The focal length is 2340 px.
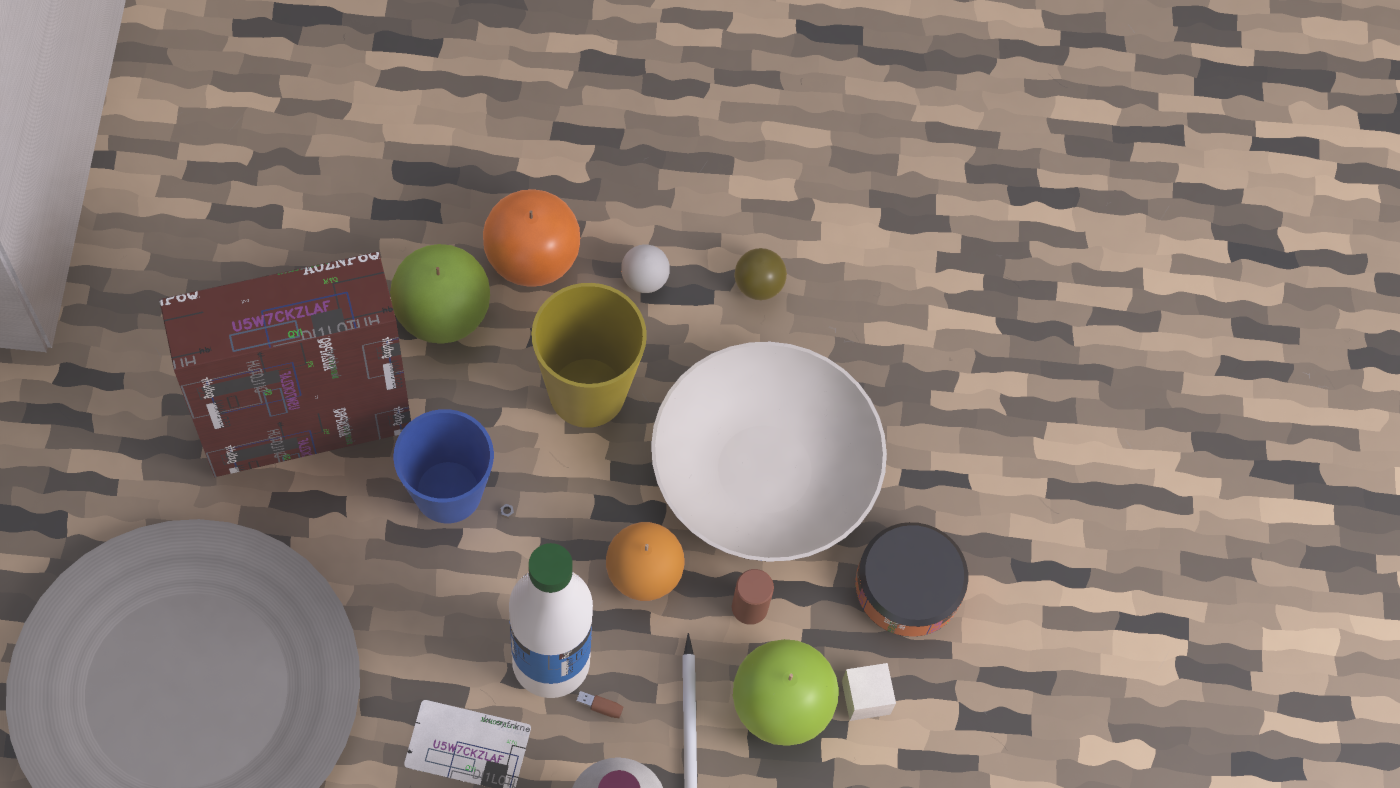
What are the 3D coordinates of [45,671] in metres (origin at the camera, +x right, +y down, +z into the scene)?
(-0.493, 0.209, 1.767)

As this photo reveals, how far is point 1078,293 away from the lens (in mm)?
1954

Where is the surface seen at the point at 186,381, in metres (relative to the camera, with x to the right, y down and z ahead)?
(-0.367, -0.009, 1.673)

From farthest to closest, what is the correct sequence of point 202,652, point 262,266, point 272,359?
point 262,266 > point 202,652 > point 272,359

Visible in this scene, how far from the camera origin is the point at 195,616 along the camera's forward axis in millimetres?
1799

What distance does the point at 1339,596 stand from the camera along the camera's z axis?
6.112 feet

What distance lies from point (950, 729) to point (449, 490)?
0.433 m

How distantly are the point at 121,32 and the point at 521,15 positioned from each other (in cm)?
34.1

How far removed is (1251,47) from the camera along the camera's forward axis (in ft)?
6.749

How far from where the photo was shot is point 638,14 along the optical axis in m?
2.035

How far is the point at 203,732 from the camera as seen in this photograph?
5.789 feet

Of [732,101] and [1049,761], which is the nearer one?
[1049,761]

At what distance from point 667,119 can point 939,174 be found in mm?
236

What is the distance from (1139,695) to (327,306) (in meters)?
0.692

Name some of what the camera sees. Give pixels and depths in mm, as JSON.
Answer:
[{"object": "bottle", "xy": [550, 624], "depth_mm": 1648}, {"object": "bowl", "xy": [769, 451], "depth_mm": 1879}]

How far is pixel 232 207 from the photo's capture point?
1.940 metres

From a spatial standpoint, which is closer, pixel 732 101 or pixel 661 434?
pixel 661 434

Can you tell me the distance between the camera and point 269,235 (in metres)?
1.932
